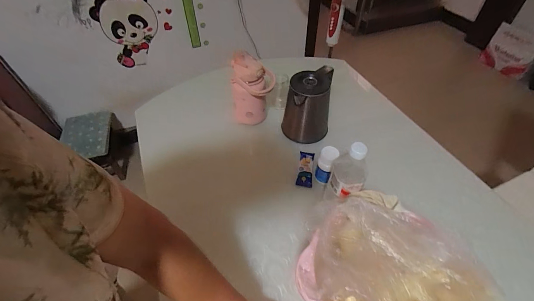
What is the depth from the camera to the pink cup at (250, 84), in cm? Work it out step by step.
Edge pixels: (246, 52), (246, 124)
Physical size parallel to the image plane ~ 22.1 cm
Size in the image = 124 - 52 = 72 px
Focal length ~ 270 px
Depth = focal length * physical size / size in the image = 270 * 22.1 / 72 = 82.9 cm
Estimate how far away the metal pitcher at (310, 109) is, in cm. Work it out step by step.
Edge pixels: (310, 70), (303, 144)
Physical size parallel to the image plane ~ 22.7 cm
Size in the image = sqrt((310 - 303)**2 + (144 - 70)**2) = 74 px
Depth = focal length * physical size / size in the image = 270 * 22.7 / 74 = 82.8 cm
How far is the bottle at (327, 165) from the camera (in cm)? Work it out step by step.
Edge pixels: (333, 146), (317, 181)
Physical size parallel to the image plane ~ 10.0 cm
Size in the image = sqrt((333 - 317)**2 + (181 - 146)**2) = 38 px
Depth = focal length * physical size / size in the image = 270 * 10.0 / 38 = 71.1 cm
